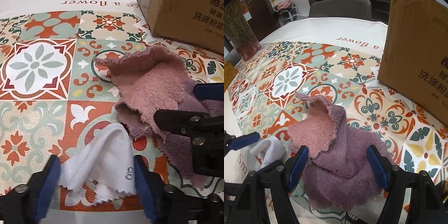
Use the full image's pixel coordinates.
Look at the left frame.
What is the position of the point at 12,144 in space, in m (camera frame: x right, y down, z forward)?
(-0.090, 0.029, 0.122)

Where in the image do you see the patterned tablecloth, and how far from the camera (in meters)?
(35, 66), 0.167 meters

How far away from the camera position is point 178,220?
51 millimetres

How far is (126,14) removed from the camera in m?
0.246

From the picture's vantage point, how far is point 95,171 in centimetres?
10.0

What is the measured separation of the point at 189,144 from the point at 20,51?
8.95 inches

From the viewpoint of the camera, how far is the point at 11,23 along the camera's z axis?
0.689 ft

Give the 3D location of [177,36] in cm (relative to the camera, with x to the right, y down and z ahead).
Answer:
(10.2, -11.5, 21.2)

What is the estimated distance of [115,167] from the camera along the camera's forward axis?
9.7 cm

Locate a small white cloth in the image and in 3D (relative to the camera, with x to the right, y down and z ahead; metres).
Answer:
(105, 159), at (-0.004, 0.030, 0.099)

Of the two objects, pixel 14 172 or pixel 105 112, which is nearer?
pixel 14 172

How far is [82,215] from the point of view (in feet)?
0.346

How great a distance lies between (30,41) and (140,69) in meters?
0.156

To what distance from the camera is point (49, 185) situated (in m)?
0.081

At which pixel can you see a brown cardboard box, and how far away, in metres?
(198, 1), 0.151 metres

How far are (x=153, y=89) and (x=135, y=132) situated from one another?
39 mm

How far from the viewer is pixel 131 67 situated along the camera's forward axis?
5.63 inches

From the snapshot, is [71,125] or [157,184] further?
[71,125]

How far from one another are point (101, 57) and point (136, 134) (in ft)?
0.339

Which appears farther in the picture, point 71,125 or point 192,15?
point 192,15
